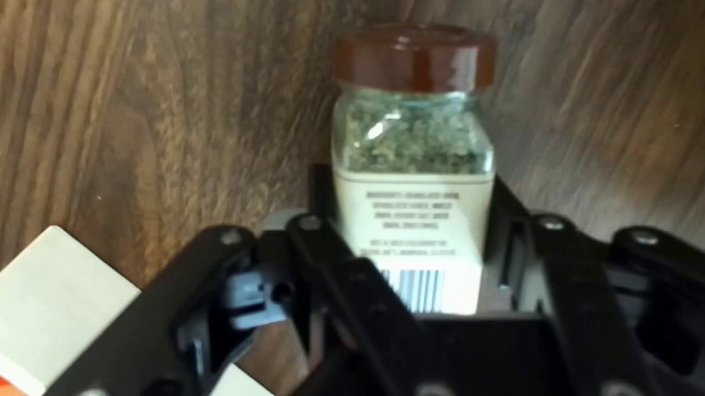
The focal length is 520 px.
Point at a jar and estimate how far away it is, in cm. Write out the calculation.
Pixel: (413, 139)
Edges: (332, 169), (494, 170)
Size in pixels = sqrt((494 - 332)^2 + (170 - 169)^2) = 162 px
Actual size ≈ 4.3 cm
Distance = focal length * actual size / size in pixels = 520 * 4.3 / 162 = 13.8 cm
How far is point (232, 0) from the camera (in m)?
0.176
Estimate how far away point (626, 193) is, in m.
0.195
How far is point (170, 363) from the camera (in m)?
0.085
